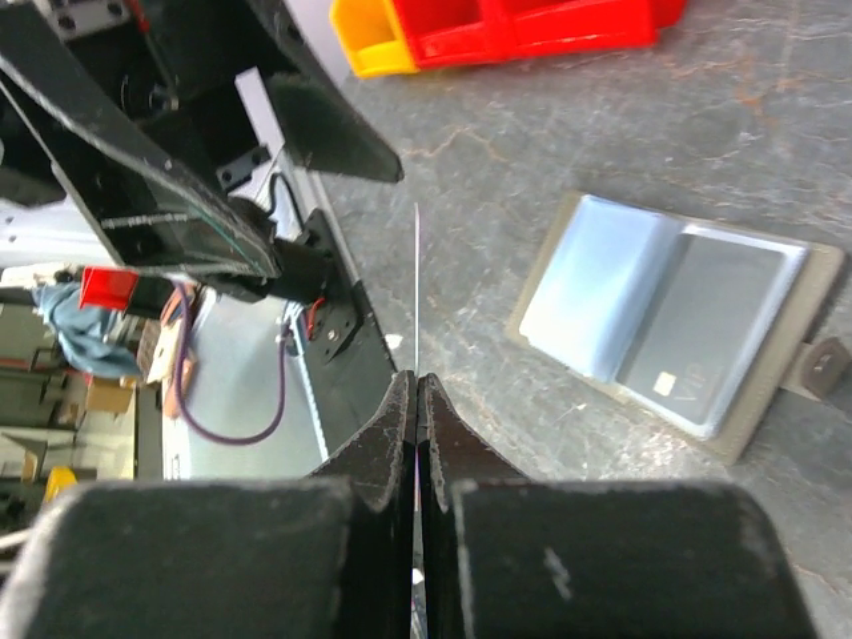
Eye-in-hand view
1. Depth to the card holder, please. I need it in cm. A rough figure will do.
30
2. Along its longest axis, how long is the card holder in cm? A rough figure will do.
18
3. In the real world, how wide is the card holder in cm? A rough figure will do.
10
